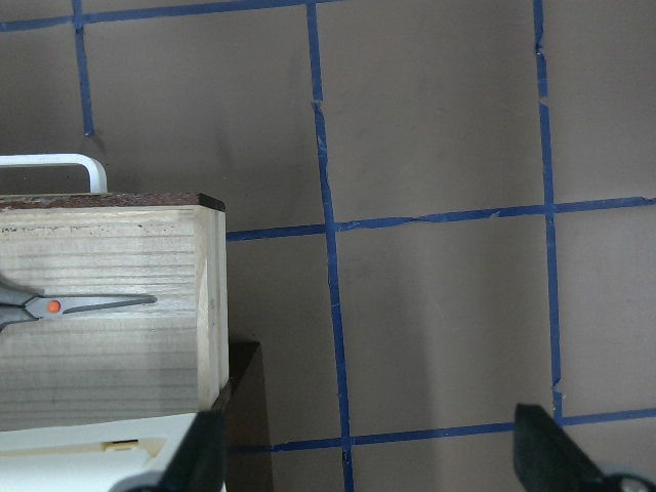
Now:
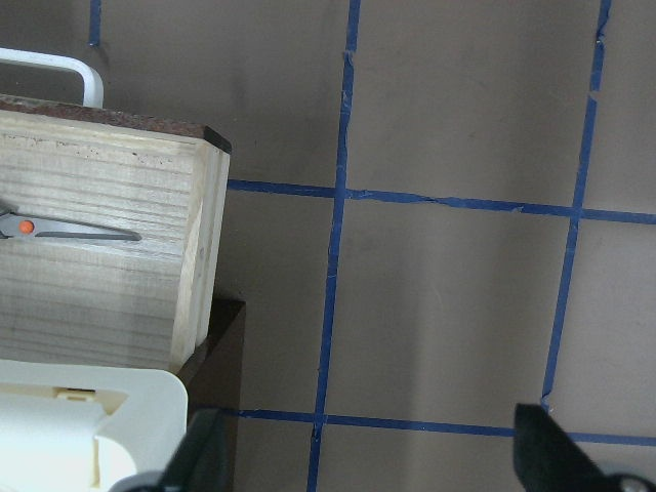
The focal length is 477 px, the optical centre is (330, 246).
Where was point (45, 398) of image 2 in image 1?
[95, 452]
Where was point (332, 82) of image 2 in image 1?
[306, 130]
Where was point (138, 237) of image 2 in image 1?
[154, 299]
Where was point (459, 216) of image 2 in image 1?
[443, 230]
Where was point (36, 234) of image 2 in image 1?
[63, 311]
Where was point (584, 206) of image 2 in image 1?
[556, 201]
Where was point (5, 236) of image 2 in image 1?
[36, 318]
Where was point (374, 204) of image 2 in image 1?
[363, 232]
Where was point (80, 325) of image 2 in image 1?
[113, 387]
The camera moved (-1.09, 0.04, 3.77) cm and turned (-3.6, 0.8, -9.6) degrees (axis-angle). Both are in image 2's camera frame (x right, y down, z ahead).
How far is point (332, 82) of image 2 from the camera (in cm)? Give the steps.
Match in image 1: (306, 130)
Lens distortion: small
With the camera's turn undone = (306, 130) rotated by (3.6, -0.8, 9.6) degrees = (321, 95)
Disparity in y = 95 - 82 = 13 px
Pixels from centre = 95 - 246 = -151 px
Depth = (focal length * move down - pixels from centre * move ahead) / disparity = (477 * 0.04 - (-151) * 3.77) / 13 = (19.08 - (-569.27)) / 13 = 588.35 / 13 = 45.3 cm
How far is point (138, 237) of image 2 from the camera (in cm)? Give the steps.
Match in image 1: (154, 299)
Lens distortion: small
With the camera's turn undone = (154, 299) rotated by (3.6, -0.8, 9.6) degrees = (143, 239)
Disparity in x = 143 - 138 = 5 px, too small to triangulate
Estimated depth: about 35.5 cm
